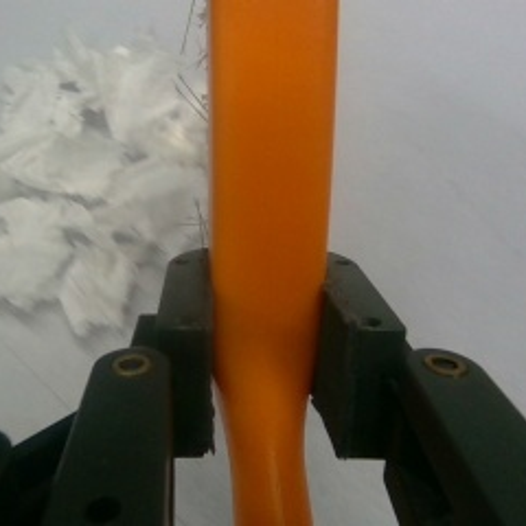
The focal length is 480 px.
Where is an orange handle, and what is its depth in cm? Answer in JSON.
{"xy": [272, 36], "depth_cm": 7.9}
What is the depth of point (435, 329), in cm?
18.3
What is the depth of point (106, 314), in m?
0.204
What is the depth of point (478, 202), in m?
0.204
